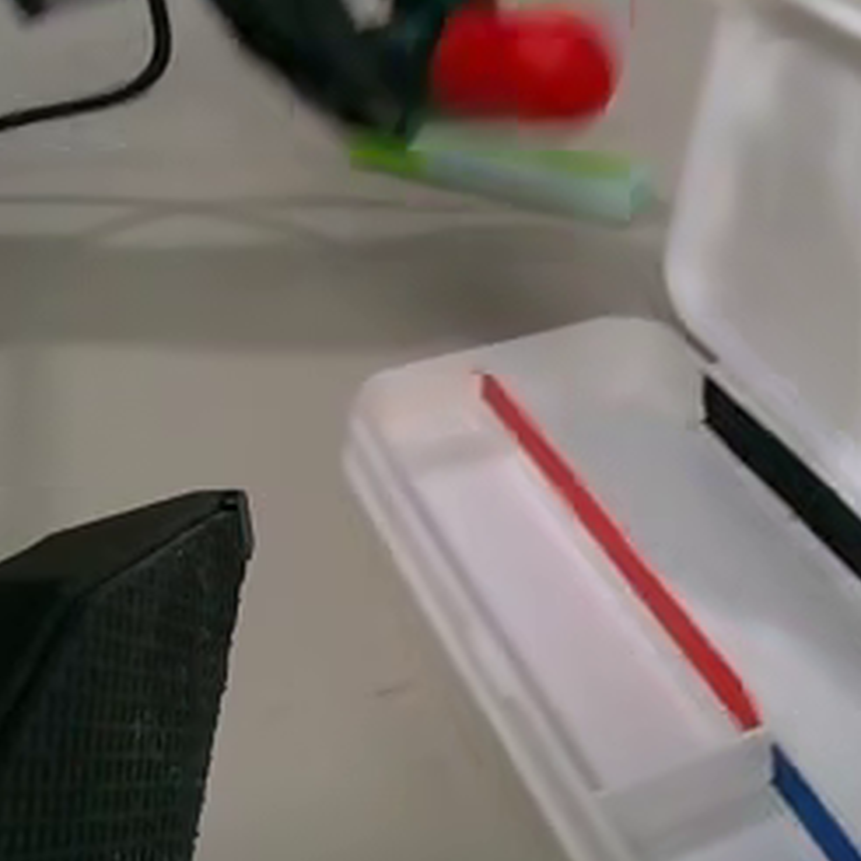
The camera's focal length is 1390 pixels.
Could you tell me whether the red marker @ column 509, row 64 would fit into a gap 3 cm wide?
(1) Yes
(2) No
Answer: 1
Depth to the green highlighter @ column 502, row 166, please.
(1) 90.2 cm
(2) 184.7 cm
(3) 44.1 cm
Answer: 3
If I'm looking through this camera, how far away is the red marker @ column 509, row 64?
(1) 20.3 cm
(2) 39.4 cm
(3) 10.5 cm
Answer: 1
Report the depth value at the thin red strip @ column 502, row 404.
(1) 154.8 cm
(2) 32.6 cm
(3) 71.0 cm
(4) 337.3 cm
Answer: 2
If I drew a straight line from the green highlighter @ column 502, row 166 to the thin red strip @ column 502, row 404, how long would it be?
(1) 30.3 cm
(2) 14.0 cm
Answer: 2
